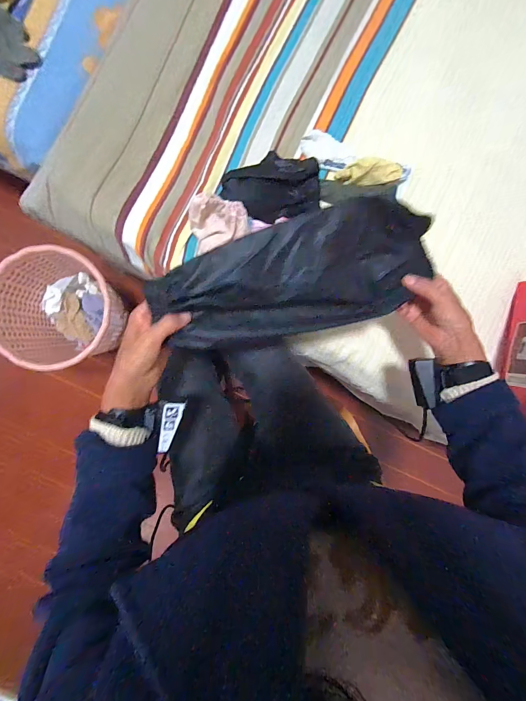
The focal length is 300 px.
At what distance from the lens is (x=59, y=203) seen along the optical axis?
52.9cm

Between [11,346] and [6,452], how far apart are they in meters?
0.613

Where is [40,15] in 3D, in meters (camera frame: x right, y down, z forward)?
(-0.389, -0.585, 0.525)

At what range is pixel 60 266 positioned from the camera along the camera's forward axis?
77.1 cm

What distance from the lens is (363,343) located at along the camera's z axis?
542mm

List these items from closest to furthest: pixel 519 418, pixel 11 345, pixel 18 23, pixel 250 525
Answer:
pixel 519 418 < pixel 250 525 < pixel 18 23 < pixel 11 345

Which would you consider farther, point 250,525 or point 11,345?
point 11,345

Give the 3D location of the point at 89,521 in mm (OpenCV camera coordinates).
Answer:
(-188, 186, 326)

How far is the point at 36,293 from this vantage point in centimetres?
75.3

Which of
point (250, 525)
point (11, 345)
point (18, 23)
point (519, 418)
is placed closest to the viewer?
point (519, 418)

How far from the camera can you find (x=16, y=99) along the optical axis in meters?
0.535

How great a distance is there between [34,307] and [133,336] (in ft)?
2.002

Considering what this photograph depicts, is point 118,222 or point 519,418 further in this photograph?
point 118,222

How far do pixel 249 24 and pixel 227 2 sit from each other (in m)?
0.050

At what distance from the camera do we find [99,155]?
0.523m

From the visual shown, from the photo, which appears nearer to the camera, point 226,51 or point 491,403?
point 491,403

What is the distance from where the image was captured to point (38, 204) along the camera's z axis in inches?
21.07

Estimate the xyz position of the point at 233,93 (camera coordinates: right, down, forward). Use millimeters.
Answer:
(-53, -465, 544)

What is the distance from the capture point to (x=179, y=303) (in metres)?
0.335

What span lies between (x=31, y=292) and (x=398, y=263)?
82.3 cm

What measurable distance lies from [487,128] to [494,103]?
46 mm

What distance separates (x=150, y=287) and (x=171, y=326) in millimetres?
48

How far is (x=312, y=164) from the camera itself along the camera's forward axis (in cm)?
49.7
